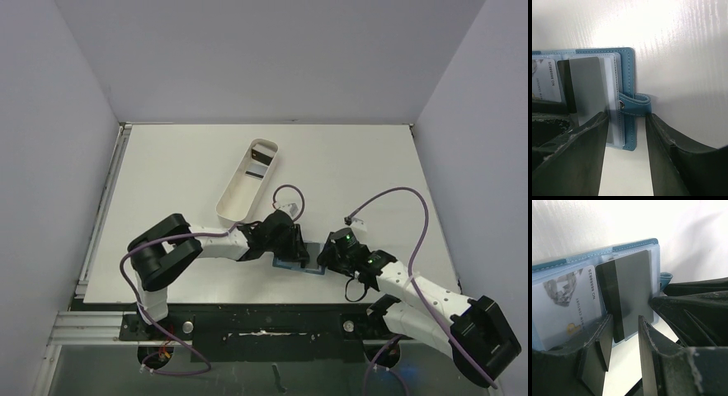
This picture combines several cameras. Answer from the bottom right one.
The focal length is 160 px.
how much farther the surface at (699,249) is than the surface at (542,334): 13 cm
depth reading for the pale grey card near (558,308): 11 cm
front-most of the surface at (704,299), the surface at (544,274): The surface at (544,274)
